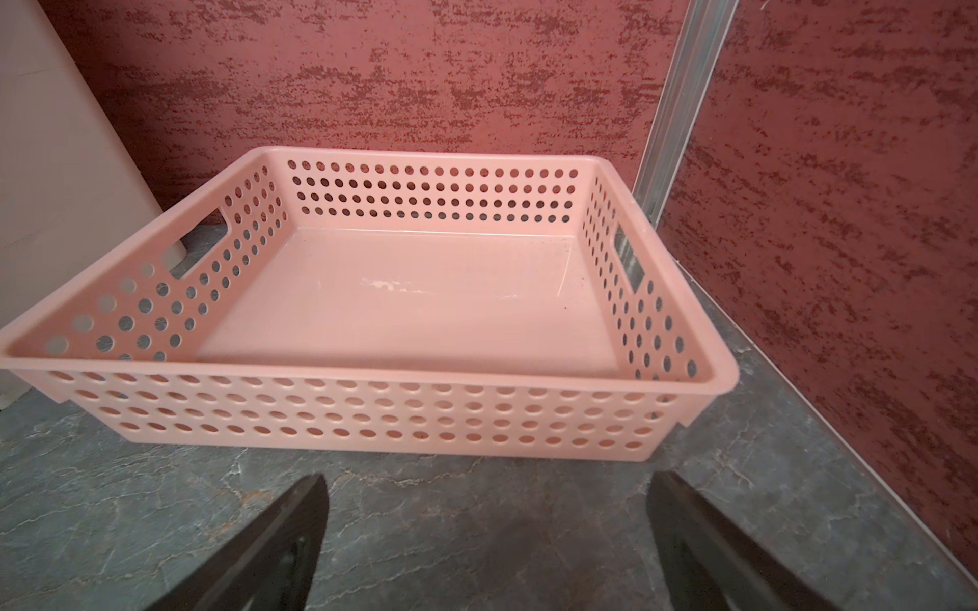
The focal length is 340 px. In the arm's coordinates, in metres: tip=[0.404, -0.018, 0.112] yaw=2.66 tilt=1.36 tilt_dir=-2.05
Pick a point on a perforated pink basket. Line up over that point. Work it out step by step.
Perforated pink basket: at (371, 412)
Where the gripper would land: (485, 606)
Offset right in the picture ≈ -0.057 m
Offset up in the picture ≈ 0.058 m
Picture right, in the arm's axes = (cos(yaw), sin(yaw)) = (cos(2.66), sin(2.66)) = (-0.886, 0.463)
Picture up, in the arm's axes = (-sin(yaw), cos(yaw)) = (-0.463, -0.886)
Move = offset right × picture right + offset up × picture up = -0.057 × (-0.886, 0.463) + 0.058 × (-0.463, -0.886) = (0.024, -0.078) m
Target = tip + move = (0.404, -0.018) + (0.024, -0.078) = (0.428, -0.096) m
Distance to move = √(0.024² + (-0.078)²) = 0.082 m
Lined up before moving (within 0.02 m)? 0.082 ≥ 0.02, so no
